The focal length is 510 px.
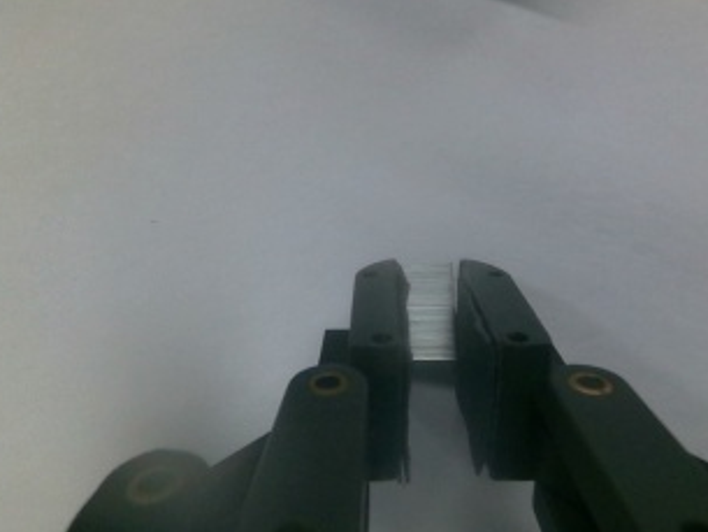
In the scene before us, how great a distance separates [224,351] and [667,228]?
11.3cm

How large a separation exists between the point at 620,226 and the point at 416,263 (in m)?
0.054

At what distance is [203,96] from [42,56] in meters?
0.068

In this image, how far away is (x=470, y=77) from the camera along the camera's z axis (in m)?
0.158

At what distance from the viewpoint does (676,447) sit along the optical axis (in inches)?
2.15

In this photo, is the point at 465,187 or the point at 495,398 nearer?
the point at 495,398

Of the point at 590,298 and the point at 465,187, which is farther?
the point at 465,187

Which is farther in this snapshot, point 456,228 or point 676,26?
point 676,26

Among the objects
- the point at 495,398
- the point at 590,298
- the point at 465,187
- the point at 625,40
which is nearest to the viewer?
the point at 495,398

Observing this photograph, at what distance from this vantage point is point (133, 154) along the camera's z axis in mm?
155

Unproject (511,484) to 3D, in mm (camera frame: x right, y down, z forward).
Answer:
(31, 42, 96)

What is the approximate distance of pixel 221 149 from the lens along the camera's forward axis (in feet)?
0.500

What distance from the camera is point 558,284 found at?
118mm

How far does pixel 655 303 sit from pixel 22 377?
148 mm

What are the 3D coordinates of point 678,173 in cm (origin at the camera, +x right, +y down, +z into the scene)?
(8.8, -2.5, 13.1)

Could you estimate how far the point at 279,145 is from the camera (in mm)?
151

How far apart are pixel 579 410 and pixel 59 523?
10.2 cm

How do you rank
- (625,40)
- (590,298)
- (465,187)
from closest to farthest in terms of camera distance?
(590,298)
(465,187)
(625,40)

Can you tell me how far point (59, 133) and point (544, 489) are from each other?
0.553 ft

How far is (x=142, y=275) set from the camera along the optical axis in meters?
0.132

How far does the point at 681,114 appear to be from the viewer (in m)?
0.141

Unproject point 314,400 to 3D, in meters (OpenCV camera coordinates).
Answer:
(-0.005, 0.017, 0.066)

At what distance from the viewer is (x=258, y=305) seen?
0.406ft
